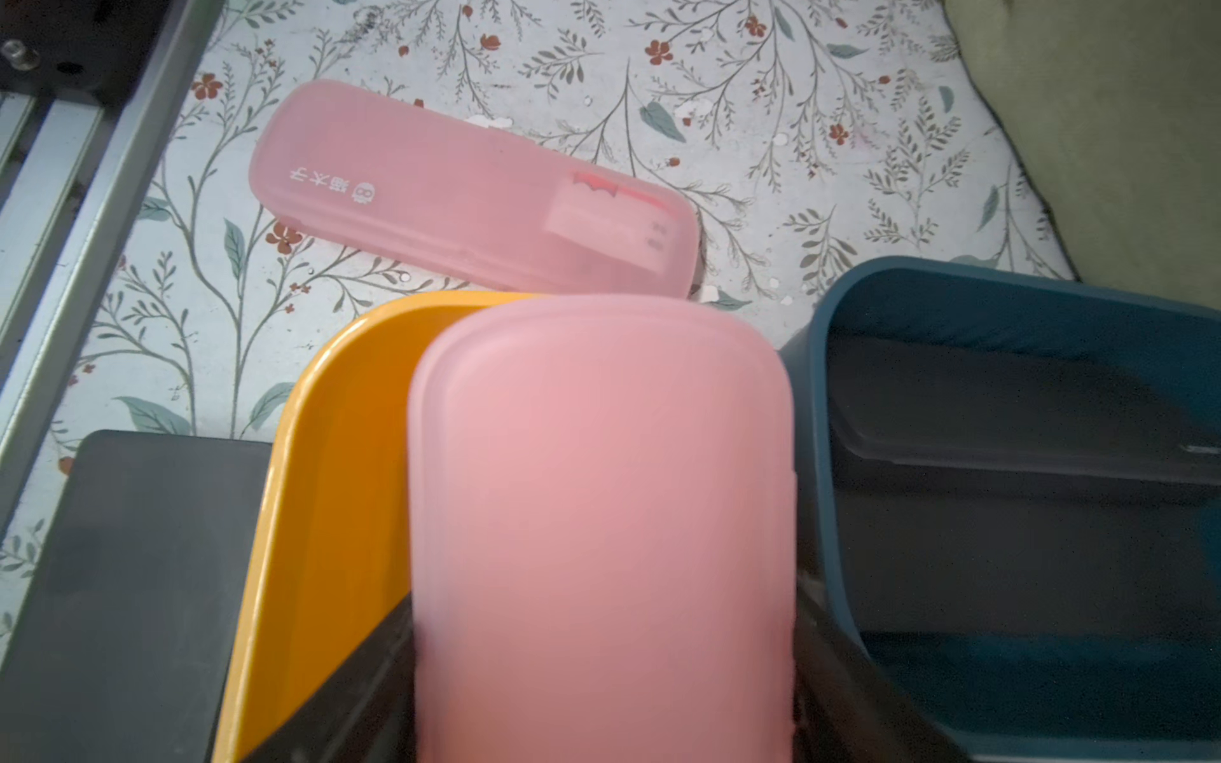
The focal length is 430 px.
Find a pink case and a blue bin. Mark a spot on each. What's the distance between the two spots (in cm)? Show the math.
Pink case: pixel (426, 189), depth ≈ 21.2 cm
Blue bin: pixel (964, 679), depth ≈ 17.4 cm
Difference in the image plane ≈ 31.1 cm
Depth difference = 21.2 − 17.4 = 3.8 cm
Total distance = √(difference in the image plane² + depth difference²) = √(31.1² + 3.8²) = 31.3 cm
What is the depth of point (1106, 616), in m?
0.20
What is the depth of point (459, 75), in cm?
25.1
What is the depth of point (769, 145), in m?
0.27
